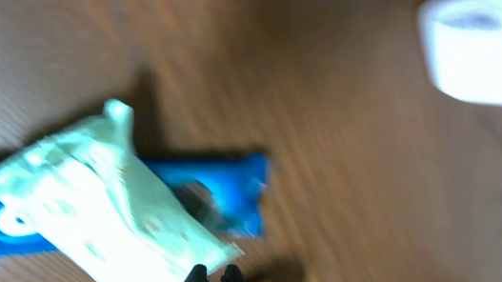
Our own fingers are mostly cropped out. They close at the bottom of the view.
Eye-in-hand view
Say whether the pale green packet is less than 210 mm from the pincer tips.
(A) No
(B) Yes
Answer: B
